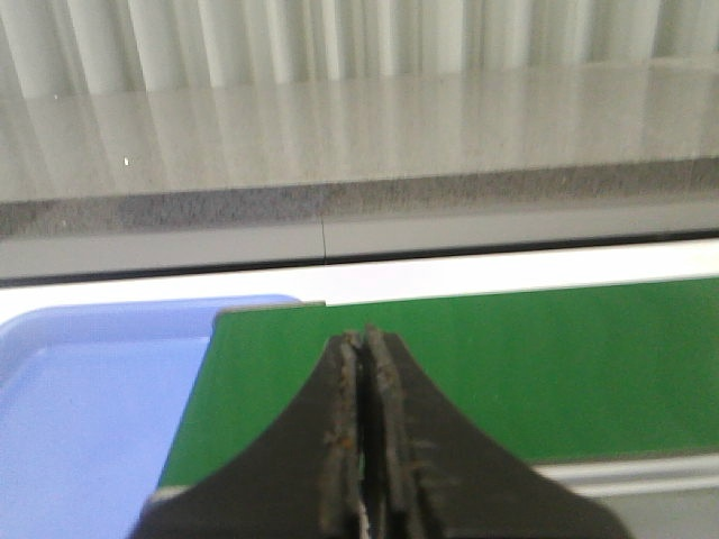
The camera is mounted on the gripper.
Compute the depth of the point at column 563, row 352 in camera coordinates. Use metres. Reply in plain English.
The point at column 563, row 352 is at a depth of 0.32 metres.
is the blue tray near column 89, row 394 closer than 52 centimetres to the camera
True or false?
true
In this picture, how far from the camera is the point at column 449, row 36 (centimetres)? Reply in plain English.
The range from the camera to the point at column 449, row 36 is 96 centimetres.
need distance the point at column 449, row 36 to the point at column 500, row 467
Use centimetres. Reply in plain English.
The distance separating the point at column 449, row 36 and the point at column 500, row 467 is roughly 99 centimetres.
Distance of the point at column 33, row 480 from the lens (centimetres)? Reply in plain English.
The point at column 33, row 480 has a depth from the camera of 34 centimetres.
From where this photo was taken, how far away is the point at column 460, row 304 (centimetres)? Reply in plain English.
Looking through the camera, the point at column 460, row 304 is about 37 centimetres away.
